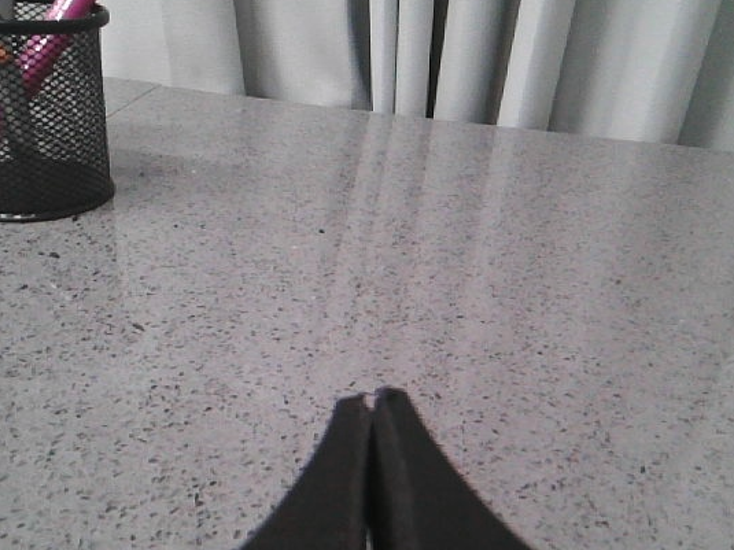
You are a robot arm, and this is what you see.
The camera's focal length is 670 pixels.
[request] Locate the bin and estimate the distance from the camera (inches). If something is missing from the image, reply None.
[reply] (24, 110), 12 inches
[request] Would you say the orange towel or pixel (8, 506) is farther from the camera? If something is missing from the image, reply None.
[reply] None
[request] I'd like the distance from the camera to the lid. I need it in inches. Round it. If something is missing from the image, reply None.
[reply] None
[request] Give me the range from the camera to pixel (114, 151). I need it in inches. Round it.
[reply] around 17 inches
